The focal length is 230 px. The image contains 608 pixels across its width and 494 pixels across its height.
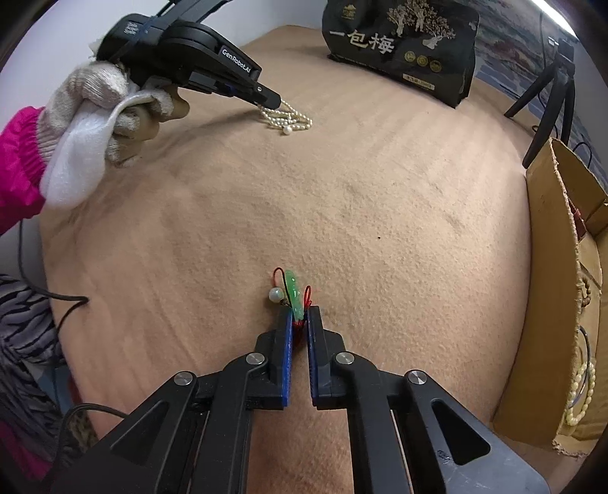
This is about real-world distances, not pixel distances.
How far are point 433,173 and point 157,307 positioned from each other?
0.242 metres

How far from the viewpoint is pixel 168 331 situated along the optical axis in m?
0.138

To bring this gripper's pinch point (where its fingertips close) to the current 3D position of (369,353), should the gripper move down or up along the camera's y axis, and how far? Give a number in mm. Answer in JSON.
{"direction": "down", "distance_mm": 20}

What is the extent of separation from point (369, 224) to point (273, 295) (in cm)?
7.8

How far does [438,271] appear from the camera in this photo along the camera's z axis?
0.131 meters

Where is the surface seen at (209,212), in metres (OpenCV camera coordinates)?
(-0.071, -0.032, 0.174)

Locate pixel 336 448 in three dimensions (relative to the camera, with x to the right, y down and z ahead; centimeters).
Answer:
(2.1, 11.1, 9.7)

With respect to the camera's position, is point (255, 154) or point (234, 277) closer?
point (234, 277)

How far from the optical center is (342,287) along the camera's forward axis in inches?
5.33

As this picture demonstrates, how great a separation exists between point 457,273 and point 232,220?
0.533ft

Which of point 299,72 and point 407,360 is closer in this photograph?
point 407,360

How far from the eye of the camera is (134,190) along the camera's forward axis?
205 mm

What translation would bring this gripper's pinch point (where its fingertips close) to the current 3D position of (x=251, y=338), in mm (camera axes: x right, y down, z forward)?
(-29, 14, 1)

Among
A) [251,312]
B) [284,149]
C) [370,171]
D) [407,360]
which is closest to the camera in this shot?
[407,360]

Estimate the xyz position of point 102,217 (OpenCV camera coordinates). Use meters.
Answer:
(-0.230, -0.041, 0.199)

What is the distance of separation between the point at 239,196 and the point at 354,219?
8.9cm

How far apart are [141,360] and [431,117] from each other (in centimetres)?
35.7

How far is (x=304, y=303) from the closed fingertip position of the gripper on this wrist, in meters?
0.008

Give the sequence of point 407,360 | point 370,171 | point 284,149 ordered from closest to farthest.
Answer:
1. point 407,360
2. point 370,171
3. point 284,149

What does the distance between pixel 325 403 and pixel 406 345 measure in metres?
0.072

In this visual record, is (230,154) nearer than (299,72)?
Yes

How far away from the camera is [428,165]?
0.553ft

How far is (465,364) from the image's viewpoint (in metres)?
0.104

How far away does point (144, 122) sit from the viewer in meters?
0.122

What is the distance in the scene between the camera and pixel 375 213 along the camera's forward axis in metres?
0.154

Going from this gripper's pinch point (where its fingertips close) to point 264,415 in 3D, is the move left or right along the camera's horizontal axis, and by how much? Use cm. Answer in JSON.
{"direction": "left", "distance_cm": 2.1}

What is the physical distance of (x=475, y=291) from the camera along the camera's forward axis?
0.121 metres
